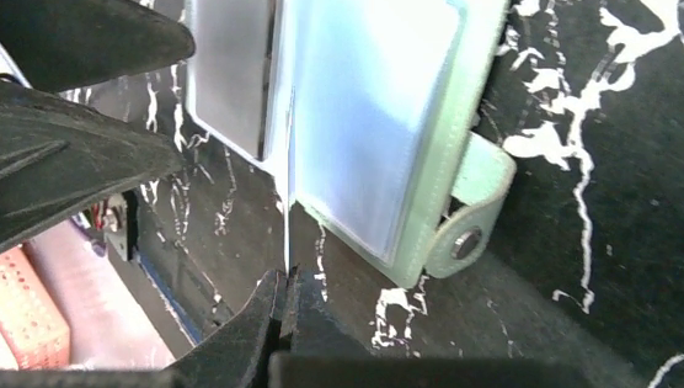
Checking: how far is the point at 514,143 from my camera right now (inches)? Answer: 6.0 in or so.
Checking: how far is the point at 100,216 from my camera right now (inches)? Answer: 18.0 in or so.
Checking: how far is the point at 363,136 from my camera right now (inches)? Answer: 7.1 in or so.
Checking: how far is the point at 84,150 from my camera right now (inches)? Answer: 6.3 in or so.
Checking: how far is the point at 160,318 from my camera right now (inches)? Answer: 16.4 in or so.
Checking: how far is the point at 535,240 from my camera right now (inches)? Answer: 6.1 in or so.
